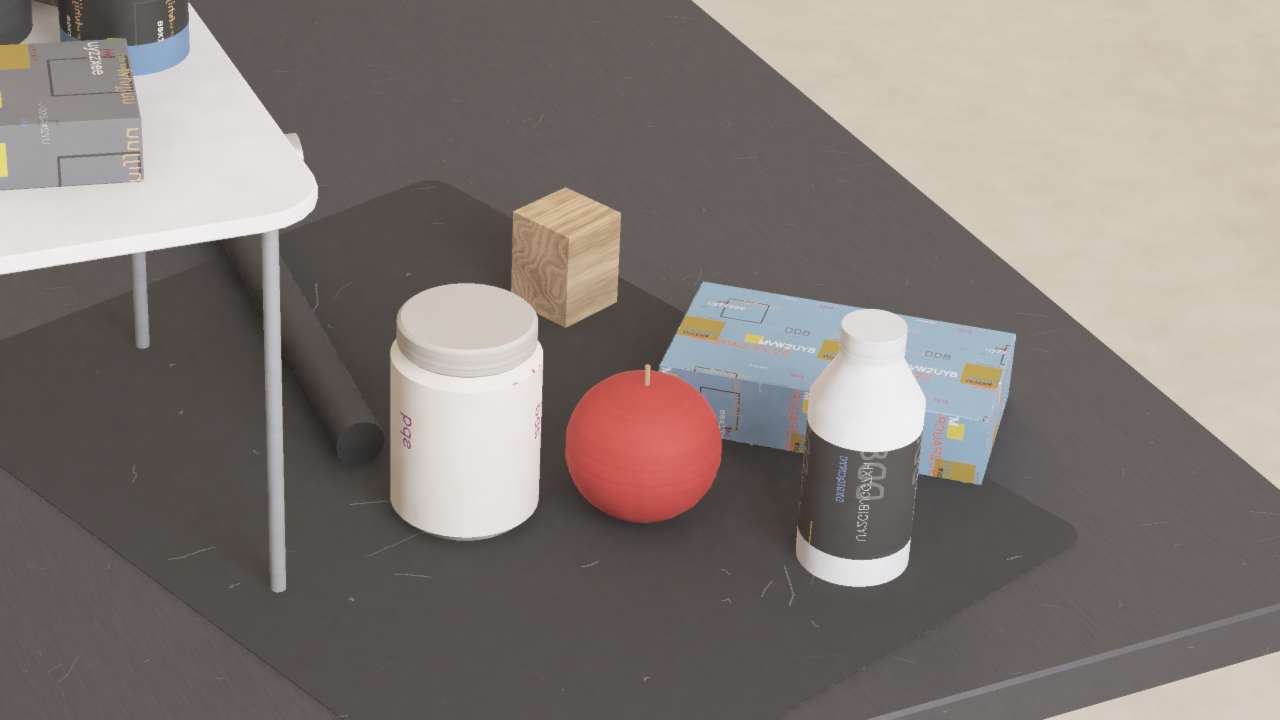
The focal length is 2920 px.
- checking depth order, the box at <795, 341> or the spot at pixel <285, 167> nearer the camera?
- The spot at pixel <285, 167>
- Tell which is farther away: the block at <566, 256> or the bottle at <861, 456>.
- The block
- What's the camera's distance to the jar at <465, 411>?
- About 134 cm
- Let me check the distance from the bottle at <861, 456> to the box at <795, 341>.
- About 16 cm
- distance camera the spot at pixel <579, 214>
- About 155 cm
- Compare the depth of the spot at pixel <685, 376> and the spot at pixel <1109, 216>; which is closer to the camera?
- The spot at pixel <685, 376>
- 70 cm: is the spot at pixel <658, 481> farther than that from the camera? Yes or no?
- Yes
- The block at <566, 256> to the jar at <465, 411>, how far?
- About 22 cm
